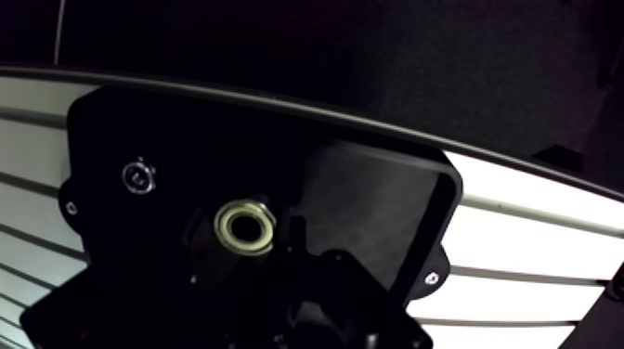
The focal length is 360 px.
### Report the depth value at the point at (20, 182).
roughly 0.19m

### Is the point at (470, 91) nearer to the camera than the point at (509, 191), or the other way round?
the point at (509, 191)

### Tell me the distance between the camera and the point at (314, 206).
roughly 0.18m

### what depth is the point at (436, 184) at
roughly 0.17m

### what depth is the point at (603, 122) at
roughly 1.08m

